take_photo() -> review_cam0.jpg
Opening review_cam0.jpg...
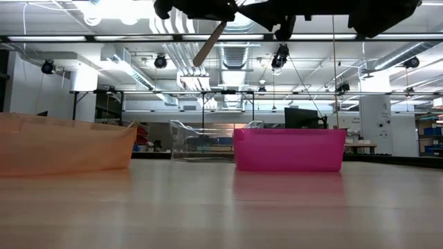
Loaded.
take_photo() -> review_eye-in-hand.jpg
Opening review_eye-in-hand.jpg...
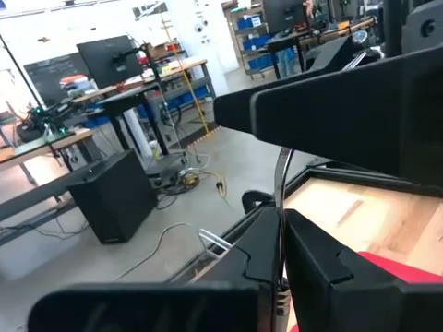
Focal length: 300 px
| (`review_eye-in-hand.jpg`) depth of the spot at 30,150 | 8.0 ft. |
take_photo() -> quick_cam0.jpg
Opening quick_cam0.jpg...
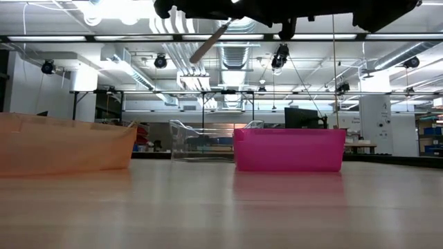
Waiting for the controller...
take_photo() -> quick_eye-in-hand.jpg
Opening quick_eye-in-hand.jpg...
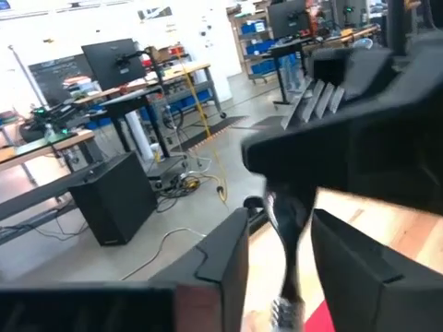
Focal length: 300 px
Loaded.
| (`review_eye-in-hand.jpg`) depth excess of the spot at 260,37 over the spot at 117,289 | 18.0 ft. |
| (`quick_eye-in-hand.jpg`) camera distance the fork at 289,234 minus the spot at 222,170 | -10.3 ft. |
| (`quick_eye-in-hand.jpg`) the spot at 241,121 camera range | 15.6 ft. |
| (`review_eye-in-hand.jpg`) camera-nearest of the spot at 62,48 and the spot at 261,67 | The spot at 62,48. |
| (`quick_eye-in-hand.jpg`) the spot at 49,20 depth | 14.9 ft. |
